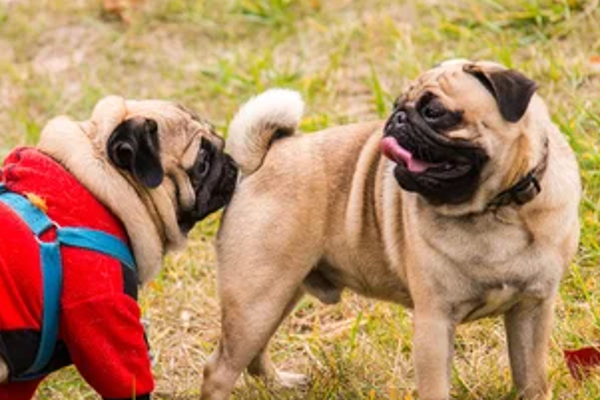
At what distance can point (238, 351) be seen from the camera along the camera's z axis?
13.8ft

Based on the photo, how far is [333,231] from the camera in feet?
13.9

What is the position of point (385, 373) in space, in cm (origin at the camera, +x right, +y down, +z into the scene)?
(33, 67, 452)

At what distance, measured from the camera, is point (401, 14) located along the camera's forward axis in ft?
22.7

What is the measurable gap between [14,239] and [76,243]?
0.22 metres

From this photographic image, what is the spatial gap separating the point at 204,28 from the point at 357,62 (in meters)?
1.10

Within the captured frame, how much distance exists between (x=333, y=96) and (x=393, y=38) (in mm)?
596

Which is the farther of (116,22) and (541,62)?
(116,22)

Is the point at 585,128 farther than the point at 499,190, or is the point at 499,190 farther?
the point at 585,128

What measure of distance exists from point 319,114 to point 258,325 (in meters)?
2.09

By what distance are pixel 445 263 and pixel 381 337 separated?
1054mm

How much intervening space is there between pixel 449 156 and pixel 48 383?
212 centimetres

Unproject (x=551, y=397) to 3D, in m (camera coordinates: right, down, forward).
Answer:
(0.88, 0.69, 4.08)

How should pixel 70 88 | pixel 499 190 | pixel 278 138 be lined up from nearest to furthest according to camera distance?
pixel 499 190 → pixel 278 138 → pixel 70 88

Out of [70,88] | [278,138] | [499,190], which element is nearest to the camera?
[499,190]

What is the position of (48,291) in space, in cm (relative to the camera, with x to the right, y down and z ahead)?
(-82, 30, 378)

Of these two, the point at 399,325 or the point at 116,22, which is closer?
the point at 399,325

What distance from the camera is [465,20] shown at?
6636mm

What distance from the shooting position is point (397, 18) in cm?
689

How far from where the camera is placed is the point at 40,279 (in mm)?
3757

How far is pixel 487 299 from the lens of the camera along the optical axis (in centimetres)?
382

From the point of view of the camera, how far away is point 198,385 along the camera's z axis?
4801 mm

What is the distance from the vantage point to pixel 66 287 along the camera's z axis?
12.5 feet
